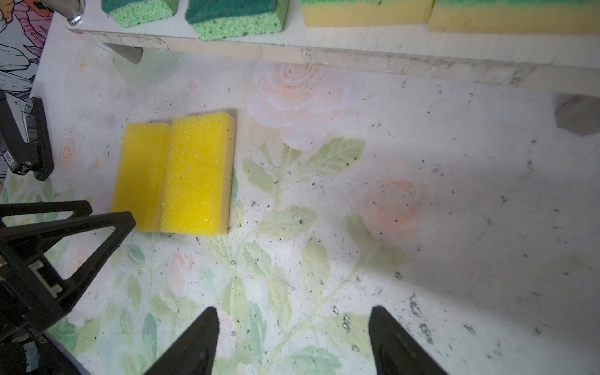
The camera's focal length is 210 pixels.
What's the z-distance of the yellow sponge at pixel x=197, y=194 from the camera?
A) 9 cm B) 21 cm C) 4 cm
B
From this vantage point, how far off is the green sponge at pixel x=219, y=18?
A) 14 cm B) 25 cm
A
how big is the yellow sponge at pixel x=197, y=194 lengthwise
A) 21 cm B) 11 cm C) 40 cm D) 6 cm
B
